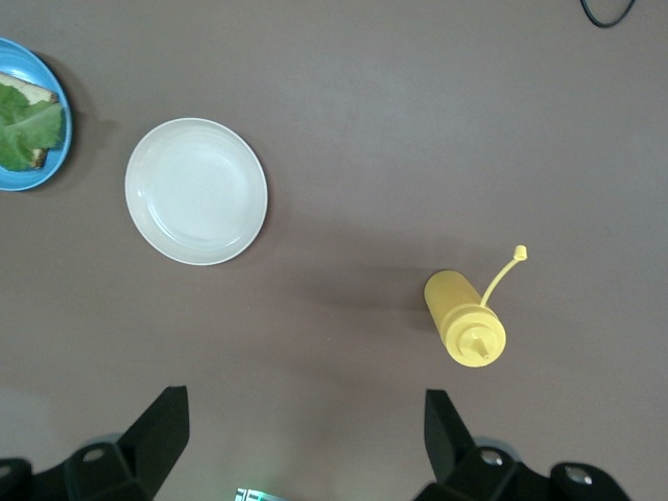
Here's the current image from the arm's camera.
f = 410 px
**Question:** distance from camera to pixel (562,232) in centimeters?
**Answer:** Around 54.4 centimetres.

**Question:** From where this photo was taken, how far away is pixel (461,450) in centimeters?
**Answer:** Around 11.2 centimetres.

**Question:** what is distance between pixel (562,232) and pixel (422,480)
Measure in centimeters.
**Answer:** Around 44.3 centimetres.

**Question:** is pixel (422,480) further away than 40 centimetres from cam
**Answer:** Yes.

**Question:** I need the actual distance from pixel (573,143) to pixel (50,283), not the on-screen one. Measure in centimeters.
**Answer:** Around 78.1 centimetres.

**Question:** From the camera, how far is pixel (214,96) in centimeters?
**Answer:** Around 54.2 centimetres.

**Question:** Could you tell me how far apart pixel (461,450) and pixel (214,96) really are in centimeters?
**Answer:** Around 54.3 centimetres.

